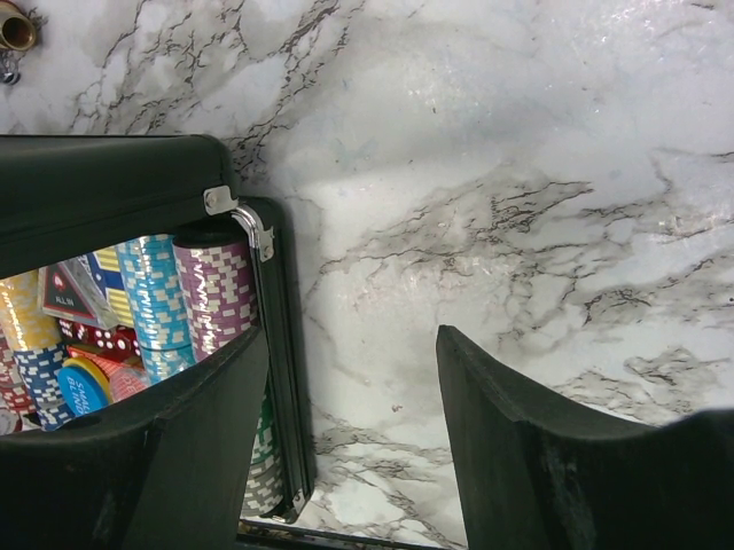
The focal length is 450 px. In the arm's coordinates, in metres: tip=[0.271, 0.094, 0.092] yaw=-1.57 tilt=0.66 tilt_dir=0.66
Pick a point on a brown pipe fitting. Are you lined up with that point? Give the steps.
Brown pipe fitting: at (21, 39)
Where the gripper would land if lowered straight down: (428, 263)
Gap right in the picture ≈ -0.243 m
Gap up in the picture ≈ 0.110 m
Picture right, in the arm's axes = (cos(yaw), sin(yaw)) = (cos(-1.57), sin(-1.57)) = (0.001, -1.000)
Picture up, in the arm's axes = (-sin(yaw), cos(yaw)) = (1.000, 0.001)
Move = gap right × picture right + gap up × picture up = -0.243 × (0.001, -1.000) + 0.110 × (1.000, 0.001) = (0.110, 0.243) m
Target = tip + move = (0.271, 0.094) + (0.110, 0.243) = (0.381, 0.337) m
Distance to move = √(0.110² + 0.243²) = 0.267 m
Lined up (within 0.02 m)? 0.267 ≥ 0.02, so no
